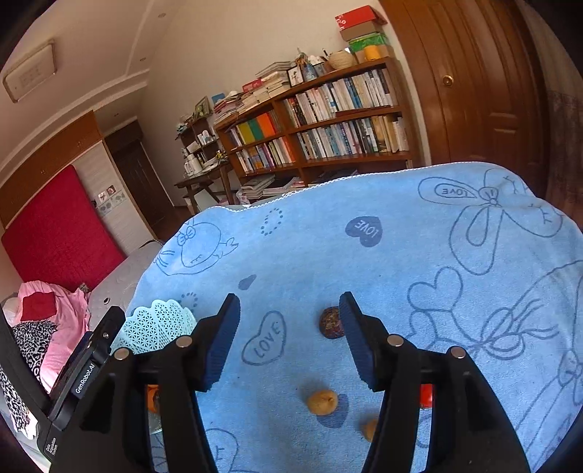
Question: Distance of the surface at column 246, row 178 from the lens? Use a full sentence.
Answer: Relative to the camera, the surface at column 246, row 178 sits at a depth of 214.0 cm.

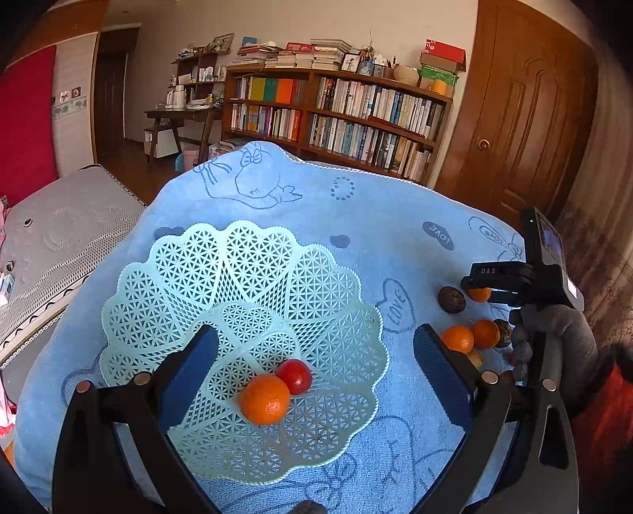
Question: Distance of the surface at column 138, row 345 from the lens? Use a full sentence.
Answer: Relative to the camera, the surface at column 138, row 345 sits at a depth of 14.5 cm.

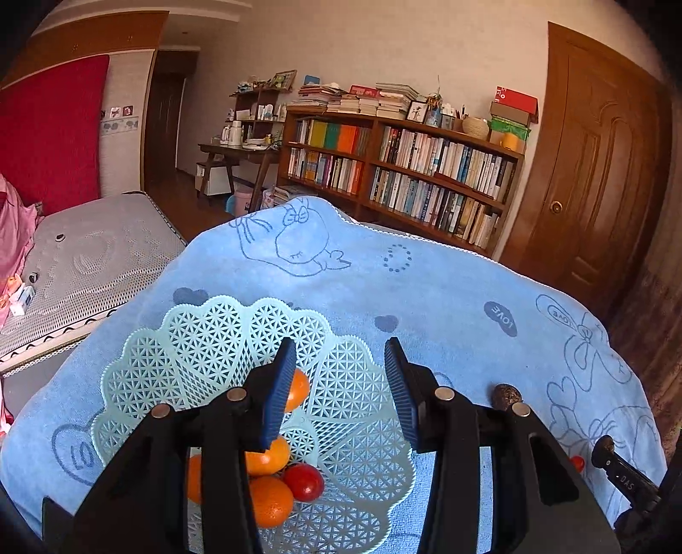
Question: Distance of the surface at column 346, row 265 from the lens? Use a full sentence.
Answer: Relative to the camera, the surface at column 346, row 265 sits at a depth of 42.3 cm.

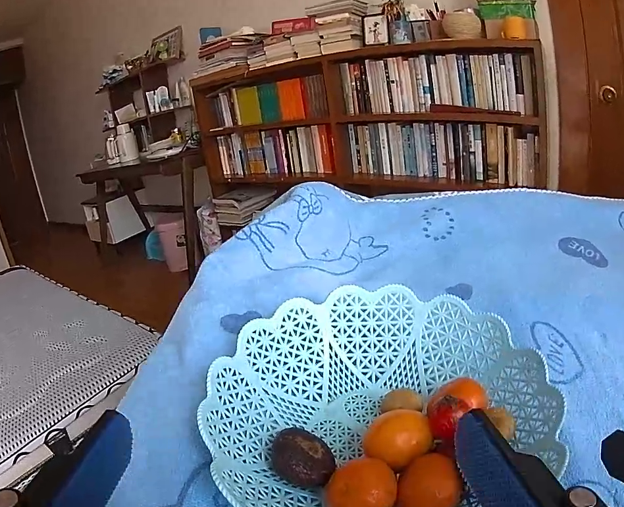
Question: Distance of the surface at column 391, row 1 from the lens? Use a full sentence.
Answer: Relative to the camera, the surface at column 391, row 1 sits at a depth of 131.1 cm.

